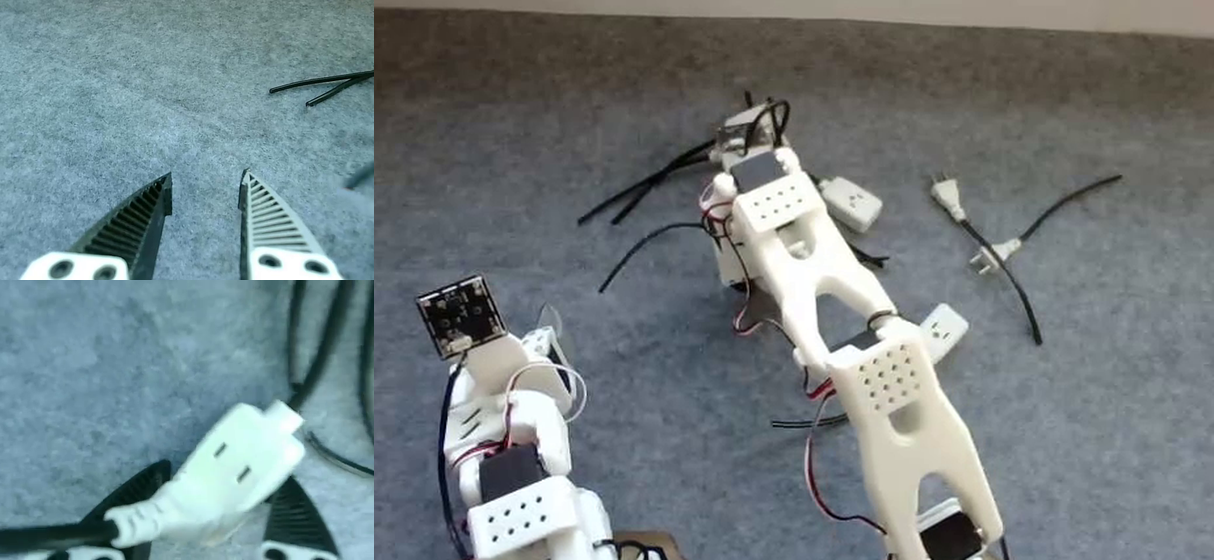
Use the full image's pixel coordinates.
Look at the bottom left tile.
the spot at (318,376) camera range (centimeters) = 9.3
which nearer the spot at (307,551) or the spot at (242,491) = spot at (307,551)
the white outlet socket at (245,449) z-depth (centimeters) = 10.1
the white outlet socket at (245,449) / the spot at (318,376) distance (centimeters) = 3.6
